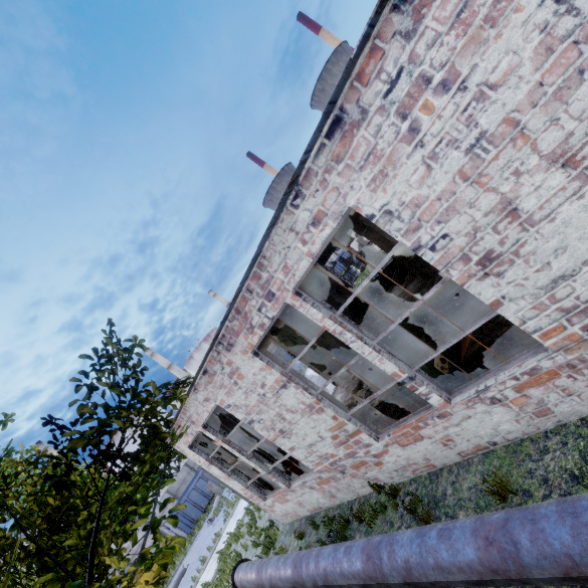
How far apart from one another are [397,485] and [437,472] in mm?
1051

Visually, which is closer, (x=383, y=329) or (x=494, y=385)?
(x=494, y=385)

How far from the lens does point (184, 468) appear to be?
34.2 meters

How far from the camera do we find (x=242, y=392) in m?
7.40

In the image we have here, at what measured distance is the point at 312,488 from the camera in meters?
8.72

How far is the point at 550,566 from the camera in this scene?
101 inches

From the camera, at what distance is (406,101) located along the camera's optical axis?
3.20 m

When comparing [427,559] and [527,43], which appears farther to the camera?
[427,559]

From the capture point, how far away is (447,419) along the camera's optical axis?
17.4 feet

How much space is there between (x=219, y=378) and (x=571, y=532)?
6351 millimetres

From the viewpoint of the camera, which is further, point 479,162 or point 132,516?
point 132,516

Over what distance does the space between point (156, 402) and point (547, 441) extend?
5585mm

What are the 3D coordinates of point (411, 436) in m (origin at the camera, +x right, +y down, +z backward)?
(2.20, 2.67, -5.90)

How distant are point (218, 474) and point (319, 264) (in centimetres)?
787

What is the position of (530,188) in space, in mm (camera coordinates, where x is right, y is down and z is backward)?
(2359, -1051, -3158)

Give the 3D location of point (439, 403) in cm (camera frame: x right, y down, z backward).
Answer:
(240, 180, -518)

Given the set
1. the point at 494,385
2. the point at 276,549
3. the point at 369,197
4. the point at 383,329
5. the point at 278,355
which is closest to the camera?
the point at 369,197

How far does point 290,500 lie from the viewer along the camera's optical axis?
31.8 ft

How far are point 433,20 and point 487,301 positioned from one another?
297 cm

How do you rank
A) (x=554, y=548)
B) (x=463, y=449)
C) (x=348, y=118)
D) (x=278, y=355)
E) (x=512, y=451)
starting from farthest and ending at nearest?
(x=278, y=355) → (x=463, y=449) → (x=512, y=451) → (x=348, y=118) → (x=554, y=548)

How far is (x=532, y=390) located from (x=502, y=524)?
2.10 m

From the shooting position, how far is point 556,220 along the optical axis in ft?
10.5

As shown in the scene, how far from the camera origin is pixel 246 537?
13671 millimetres
